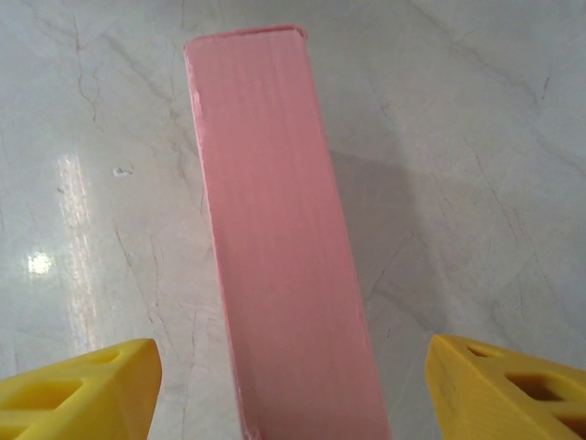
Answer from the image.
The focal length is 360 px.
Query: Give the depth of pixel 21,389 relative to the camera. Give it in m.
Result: Approx. 0.067 meters
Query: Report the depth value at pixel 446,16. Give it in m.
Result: Approx. 0.252 meters
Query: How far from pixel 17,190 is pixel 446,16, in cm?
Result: Approx. 29.8 centimeters
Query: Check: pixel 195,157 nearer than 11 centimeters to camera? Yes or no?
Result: No
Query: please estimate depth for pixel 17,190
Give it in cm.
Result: Approx. 20.8 centimeters
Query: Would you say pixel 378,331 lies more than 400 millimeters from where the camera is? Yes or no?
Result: No
